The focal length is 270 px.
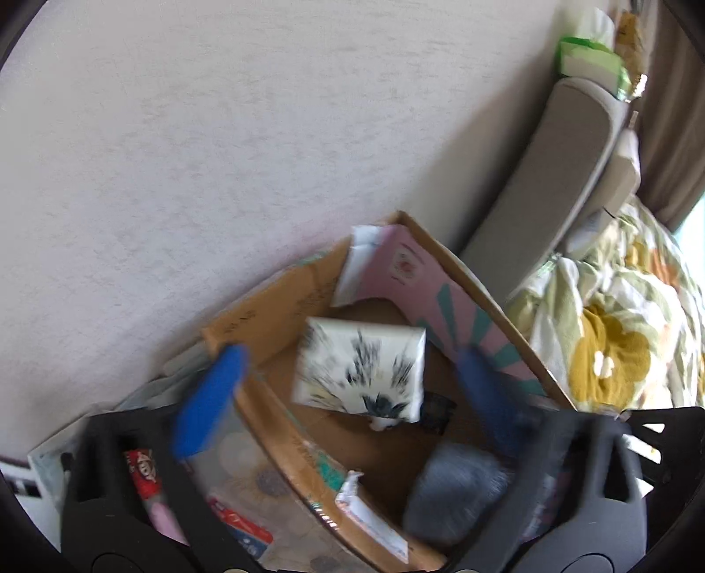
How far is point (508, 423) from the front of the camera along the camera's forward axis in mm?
68

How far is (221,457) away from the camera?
0.18 m
